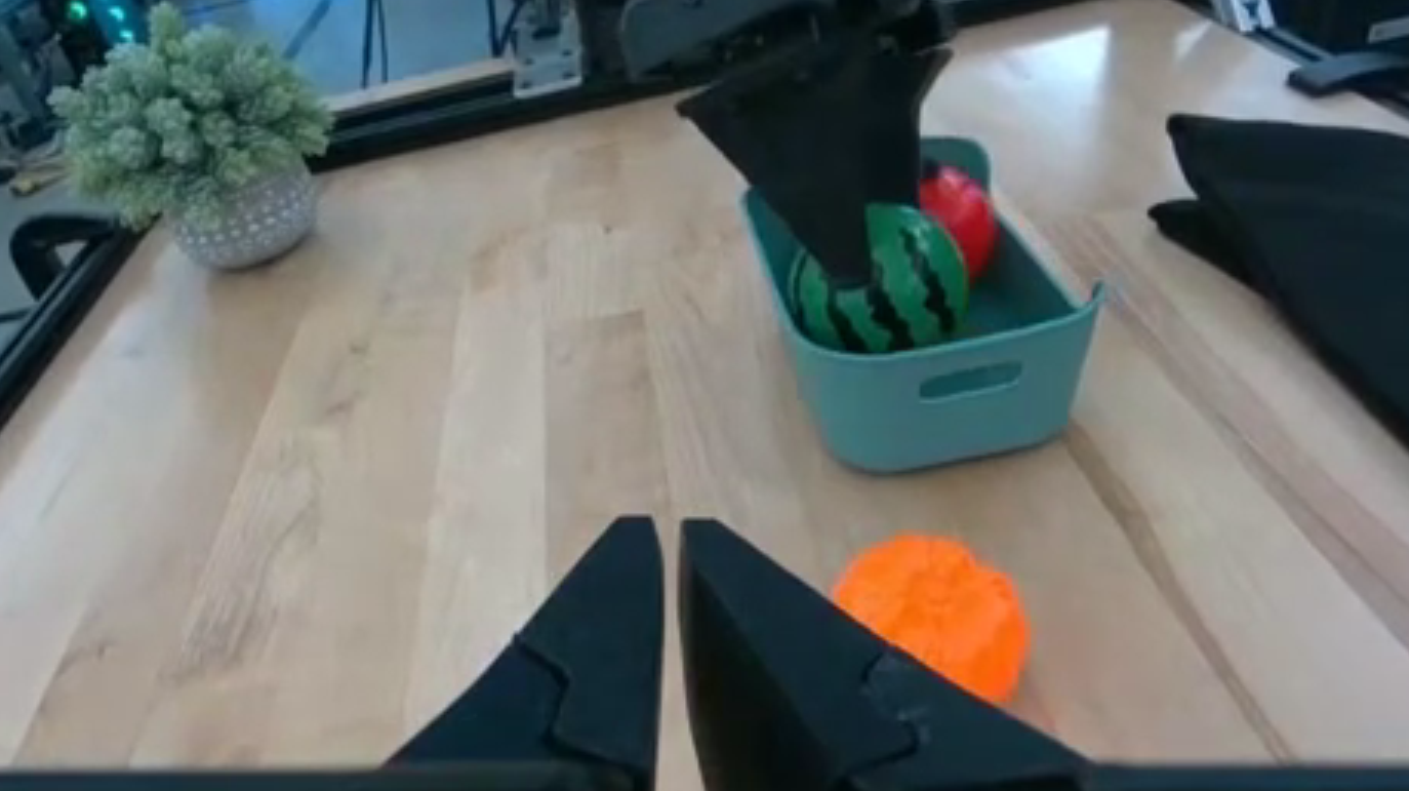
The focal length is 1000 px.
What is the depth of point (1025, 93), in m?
0.583
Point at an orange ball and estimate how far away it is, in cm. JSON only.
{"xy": [921, 589], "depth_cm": 26.6}
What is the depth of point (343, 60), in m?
3.696
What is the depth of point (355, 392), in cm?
48.2
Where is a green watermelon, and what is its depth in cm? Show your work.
Location: (899, 312)
Endpoints: (878, 207), (878, 352)
Size in the image = 352 - 207 = 145 px
Real size ≈ 4.9 cm
Depth = focal length × real size / size in the image = 1000 × 4.9 / 145 = 33.8 cm
